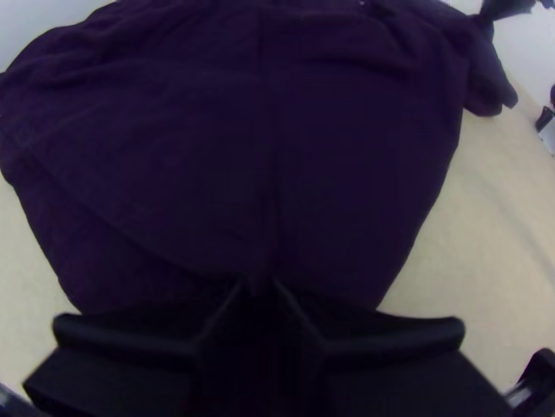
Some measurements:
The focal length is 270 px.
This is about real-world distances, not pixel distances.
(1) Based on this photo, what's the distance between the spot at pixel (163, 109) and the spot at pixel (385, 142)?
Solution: Estimated: 150 mm.
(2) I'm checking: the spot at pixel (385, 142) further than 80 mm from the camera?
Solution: Yes.
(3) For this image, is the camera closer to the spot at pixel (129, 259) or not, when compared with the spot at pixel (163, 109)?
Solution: Yes.
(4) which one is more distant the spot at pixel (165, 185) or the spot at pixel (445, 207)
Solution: The spot at pixel (445, 207), it's more distant.
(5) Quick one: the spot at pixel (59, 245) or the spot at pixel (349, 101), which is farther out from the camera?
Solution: The spot at pixel (349, 101) sits farther back.
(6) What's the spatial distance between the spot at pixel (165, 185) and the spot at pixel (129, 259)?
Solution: Straight line: 42 mm.
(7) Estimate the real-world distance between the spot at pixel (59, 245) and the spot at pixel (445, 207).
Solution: It's about 246 mm.
